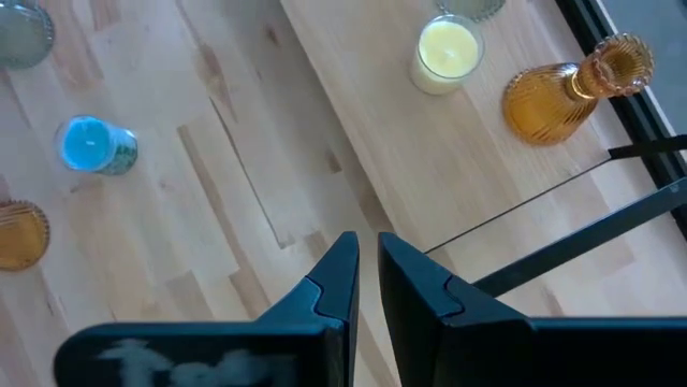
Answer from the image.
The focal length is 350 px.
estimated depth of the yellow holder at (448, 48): 26.8 cm
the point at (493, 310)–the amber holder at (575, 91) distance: 24.6 cm
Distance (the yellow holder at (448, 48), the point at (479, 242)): 18.1 cm
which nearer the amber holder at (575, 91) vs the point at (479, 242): the amber holder at (575, 91)
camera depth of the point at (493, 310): 6.1 cm
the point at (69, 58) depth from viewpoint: 35.3 cm
